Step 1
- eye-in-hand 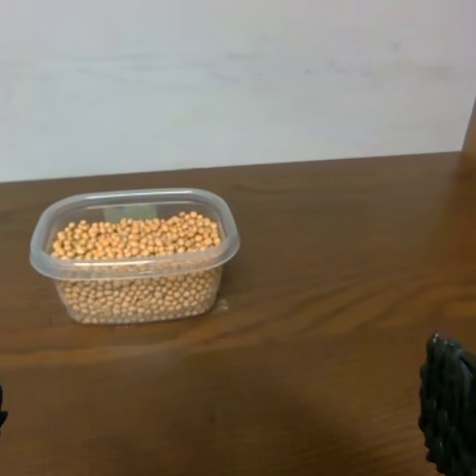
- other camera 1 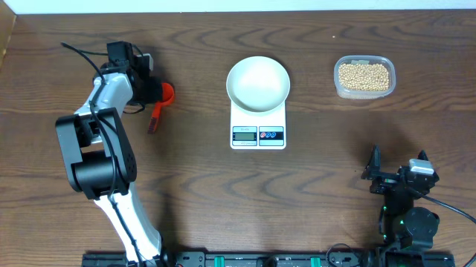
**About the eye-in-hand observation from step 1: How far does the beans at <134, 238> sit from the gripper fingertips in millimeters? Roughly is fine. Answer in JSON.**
{"answer_mm": 278}

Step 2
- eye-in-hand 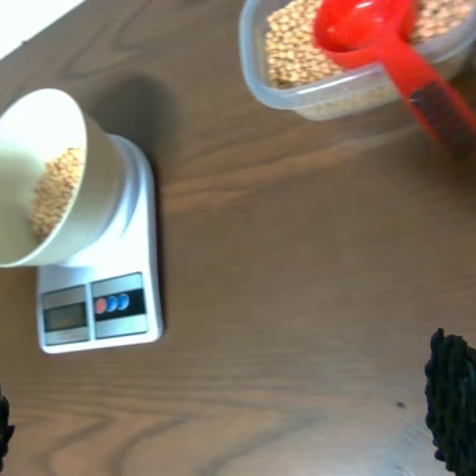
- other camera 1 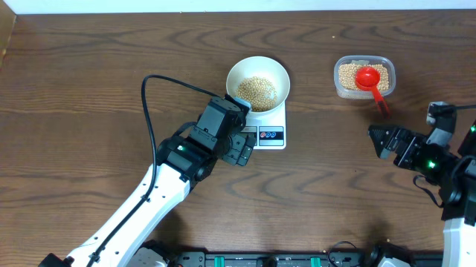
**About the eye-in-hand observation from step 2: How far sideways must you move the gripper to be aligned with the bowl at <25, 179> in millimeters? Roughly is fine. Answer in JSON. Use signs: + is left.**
{"left_mm": 187}

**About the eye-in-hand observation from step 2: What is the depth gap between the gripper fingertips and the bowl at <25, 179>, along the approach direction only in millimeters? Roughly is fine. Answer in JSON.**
{"answer_mm": 365}

